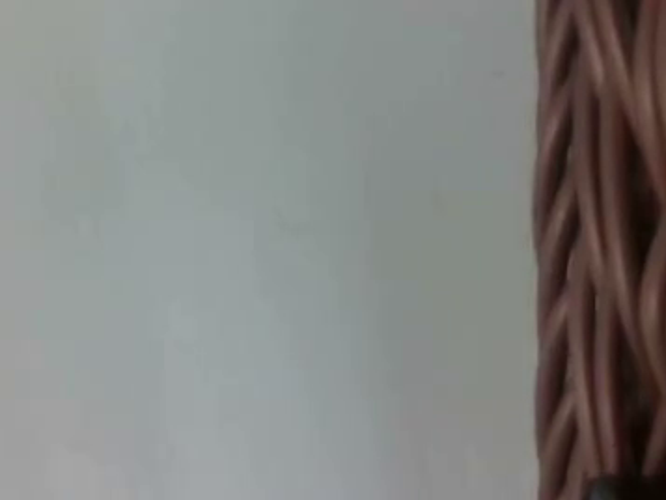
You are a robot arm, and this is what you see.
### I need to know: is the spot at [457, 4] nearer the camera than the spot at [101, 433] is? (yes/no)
No

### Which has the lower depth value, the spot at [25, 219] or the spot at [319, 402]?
spot at [25, 219]

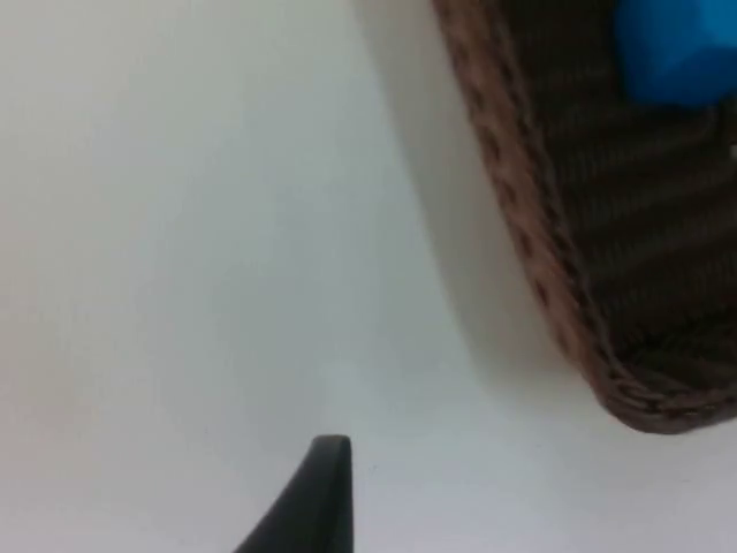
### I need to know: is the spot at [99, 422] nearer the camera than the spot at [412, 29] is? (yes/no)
Yes

